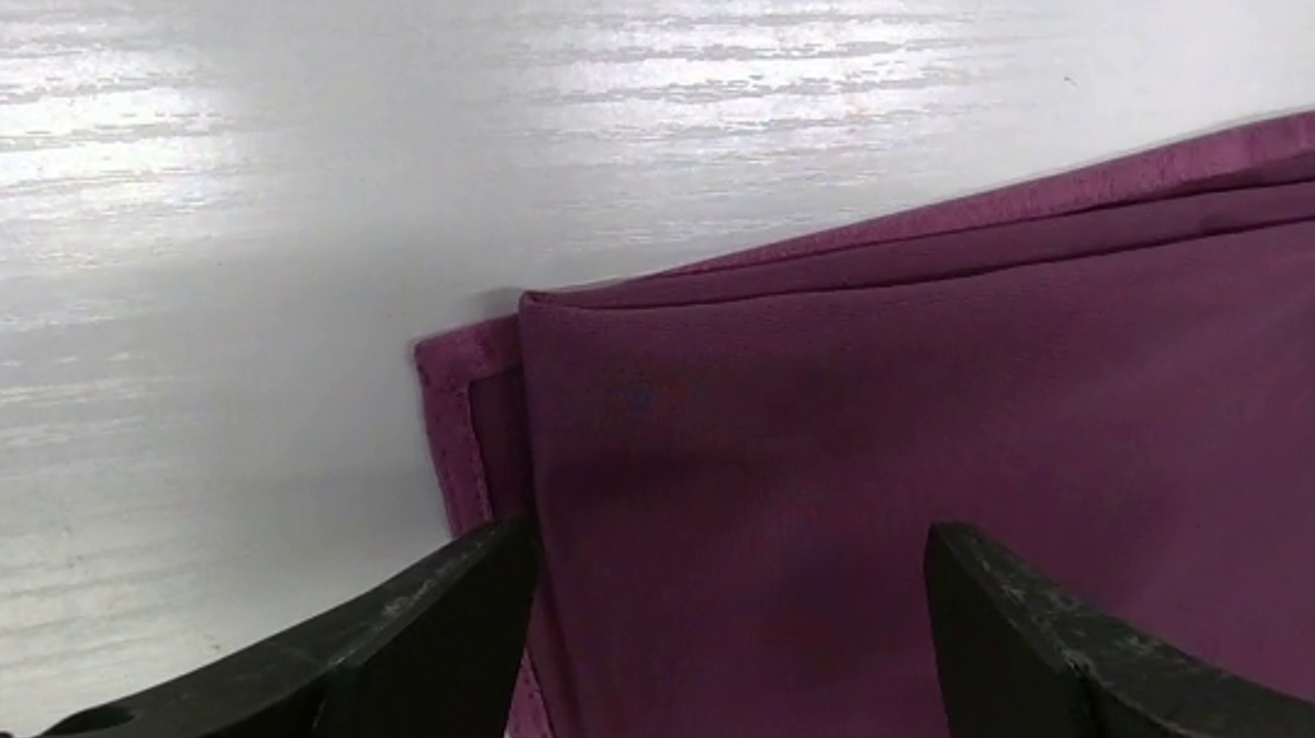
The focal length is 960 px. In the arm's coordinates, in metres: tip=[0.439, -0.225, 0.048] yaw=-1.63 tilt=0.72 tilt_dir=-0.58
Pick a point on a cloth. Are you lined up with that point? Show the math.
Cloth: at (1192, 371)
Where the gripper would land if it went straight down: (665, 479)
Error right in the picture ~ 0.129 m
Error up in the picture ~ 0.010 m
Picture right, in the arm's axes = (cos(yaw), sin(yaw)) = (cos(-1.63), sin(-1.63)) = (-0.059, -0.998)
Picture up, in the arm's axes = (-sin(yaw), cos(yaw)) = (0.998, -0.059)
Move = error right * picture right + error up * picture up = 0.129 * (-0.059, -0.998) + 0.010 * (0.998, -0.059) = (0.002, -0.129) m
New position = tip + move = (0.439, -0.225) + (0.002, -0.129) = (0.441, -0.354) m
Distance to move = sqrt(0.002**2 + (-0.129)**2) = 0.129 m
Lined up (within 0.02 m)? 0.129 >= 0.02, so no
